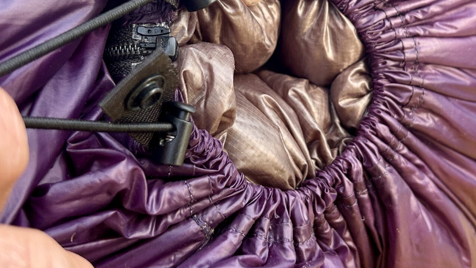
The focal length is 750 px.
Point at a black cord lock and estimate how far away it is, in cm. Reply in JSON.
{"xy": [176, 136], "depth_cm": 18.7}
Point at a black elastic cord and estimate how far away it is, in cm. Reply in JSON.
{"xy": [84, 29], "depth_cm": 17.1}
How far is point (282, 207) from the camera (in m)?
0.218
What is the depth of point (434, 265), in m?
0.240
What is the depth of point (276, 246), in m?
0.213
